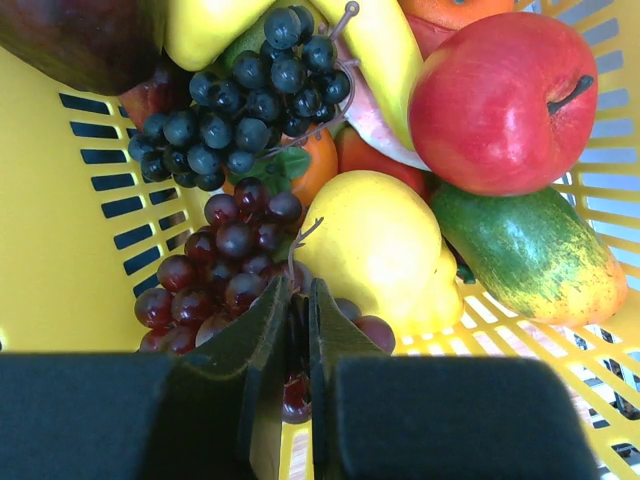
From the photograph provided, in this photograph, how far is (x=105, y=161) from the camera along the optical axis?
0.218m

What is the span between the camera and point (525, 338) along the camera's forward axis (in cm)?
23.6

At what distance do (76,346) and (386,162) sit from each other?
19.8 centimetres

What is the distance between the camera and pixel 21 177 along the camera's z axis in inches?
6.34

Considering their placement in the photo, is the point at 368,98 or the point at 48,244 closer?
the point at 48,244

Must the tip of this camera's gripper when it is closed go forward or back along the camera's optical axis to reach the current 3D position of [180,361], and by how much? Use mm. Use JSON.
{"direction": "back", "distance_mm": 114}

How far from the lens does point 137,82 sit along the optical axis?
0.194 metres

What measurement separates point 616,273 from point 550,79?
0.124 m

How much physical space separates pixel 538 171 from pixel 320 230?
9.8cm

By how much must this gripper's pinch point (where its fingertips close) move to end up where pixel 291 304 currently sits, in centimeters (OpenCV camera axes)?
(-0.2, 0.2, -2.6)

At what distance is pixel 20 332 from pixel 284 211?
0.396 ft

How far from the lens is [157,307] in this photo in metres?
0.183

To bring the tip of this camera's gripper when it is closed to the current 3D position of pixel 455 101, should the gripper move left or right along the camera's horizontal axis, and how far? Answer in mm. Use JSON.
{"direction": "right", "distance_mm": 64}

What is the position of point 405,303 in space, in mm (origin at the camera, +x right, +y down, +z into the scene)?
(43, 32, 189)

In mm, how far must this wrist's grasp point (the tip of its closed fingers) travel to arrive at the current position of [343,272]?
40

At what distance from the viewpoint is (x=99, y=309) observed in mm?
184

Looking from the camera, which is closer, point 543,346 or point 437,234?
point 437,234

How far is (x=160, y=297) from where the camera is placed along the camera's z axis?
0.608 ft

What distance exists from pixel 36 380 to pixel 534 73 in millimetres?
173

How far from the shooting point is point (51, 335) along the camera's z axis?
155mm

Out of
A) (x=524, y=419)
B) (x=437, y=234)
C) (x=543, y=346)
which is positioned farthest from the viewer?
(x=543, y=346)

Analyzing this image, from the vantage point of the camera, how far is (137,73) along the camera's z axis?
188mm

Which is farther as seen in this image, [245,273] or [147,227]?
[147,227]

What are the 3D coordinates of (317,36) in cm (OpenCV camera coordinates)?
(0.0, -10.3, 19.8)

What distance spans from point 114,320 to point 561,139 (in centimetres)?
22.2

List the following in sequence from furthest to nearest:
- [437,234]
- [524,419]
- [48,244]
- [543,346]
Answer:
[543,346] → [437,234] → [48,244] → [524,419]

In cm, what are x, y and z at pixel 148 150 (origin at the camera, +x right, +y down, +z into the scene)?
(-10.1, -5.2, 23.3)
